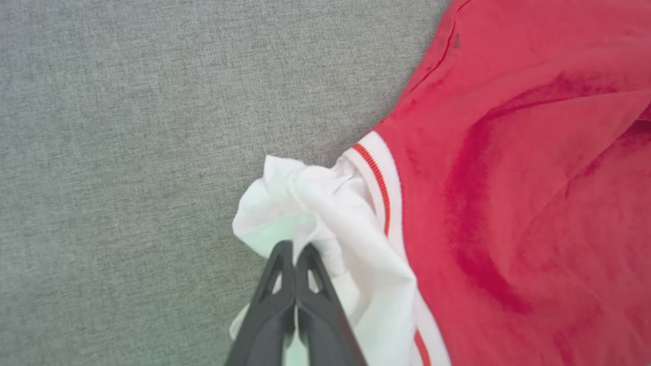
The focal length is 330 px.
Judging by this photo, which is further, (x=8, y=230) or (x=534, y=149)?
(x=534, y=149)

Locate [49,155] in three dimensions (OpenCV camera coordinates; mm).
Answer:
(-123, -13, 134)

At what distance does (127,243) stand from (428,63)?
0.168 meters

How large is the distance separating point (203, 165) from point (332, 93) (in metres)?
0.071

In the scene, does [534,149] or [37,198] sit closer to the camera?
[37,198]

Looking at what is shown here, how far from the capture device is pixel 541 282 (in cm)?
16.4

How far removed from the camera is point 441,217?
16.3 centimetres

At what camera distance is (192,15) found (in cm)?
15.9

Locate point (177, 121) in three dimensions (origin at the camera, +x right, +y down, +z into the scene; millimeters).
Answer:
(-68, -28, 146)

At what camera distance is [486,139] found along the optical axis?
169 millimetres

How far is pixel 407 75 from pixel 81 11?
0.545 feet

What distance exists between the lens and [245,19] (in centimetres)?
16.2

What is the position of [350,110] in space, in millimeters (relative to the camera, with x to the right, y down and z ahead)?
(12, -36, 162)

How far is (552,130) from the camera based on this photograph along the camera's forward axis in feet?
0.566

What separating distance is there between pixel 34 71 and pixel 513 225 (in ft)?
0.796

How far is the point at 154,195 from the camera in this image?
0.456 ft

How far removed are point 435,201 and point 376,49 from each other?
82mm

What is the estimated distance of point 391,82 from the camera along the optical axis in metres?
0.168

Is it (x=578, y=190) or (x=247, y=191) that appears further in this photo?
(x=578, y=190)

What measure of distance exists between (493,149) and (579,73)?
0.067m

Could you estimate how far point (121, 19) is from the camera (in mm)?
153
